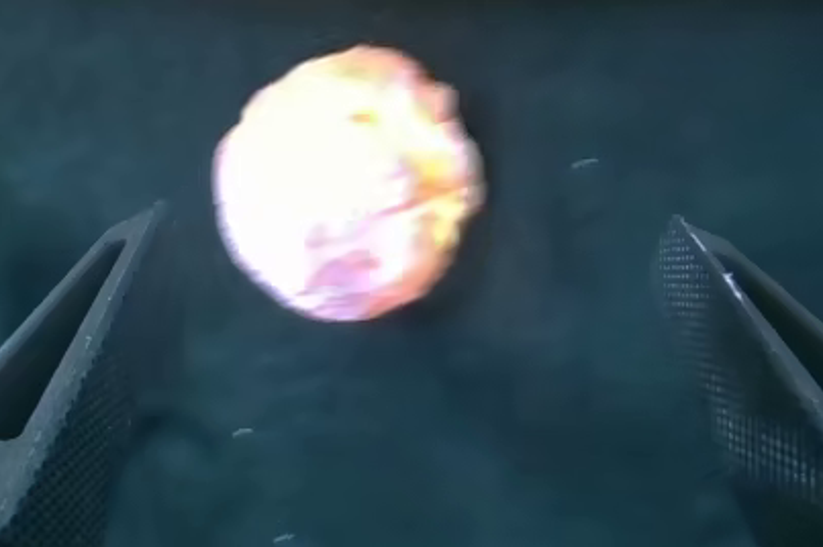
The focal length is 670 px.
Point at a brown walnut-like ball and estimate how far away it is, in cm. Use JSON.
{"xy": [350, 180], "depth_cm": 16.8}
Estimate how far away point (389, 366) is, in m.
0.240
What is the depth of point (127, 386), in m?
0.098
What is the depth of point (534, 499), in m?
0.247
